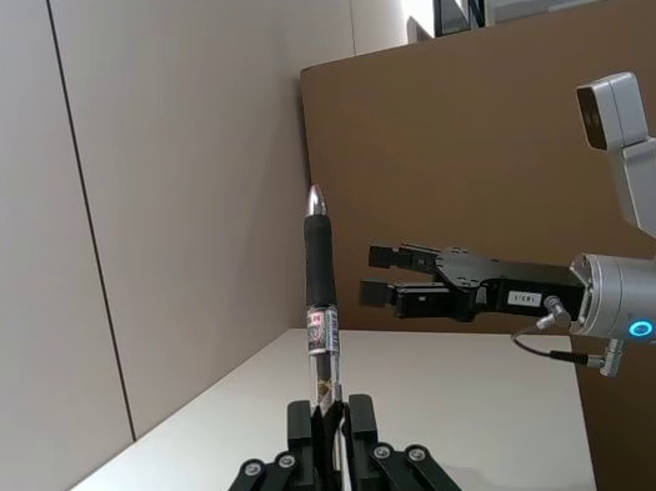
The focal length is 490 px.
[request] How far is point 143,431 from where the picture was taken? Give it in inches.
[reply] Around 23.6 inches
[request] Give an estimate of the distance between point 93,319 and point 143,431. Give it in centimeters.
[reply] Around 16.5 centimeters
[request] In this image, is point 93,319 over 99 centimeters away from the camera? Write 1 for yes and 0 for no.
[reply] 0
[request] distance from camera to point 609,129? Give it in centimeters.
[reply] Around 30.5 centimeters
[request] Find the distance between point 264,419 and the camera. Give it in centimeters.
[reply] Around 62.0 centimeters
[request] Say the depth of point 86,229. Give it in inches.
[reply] Around 21.1 inches
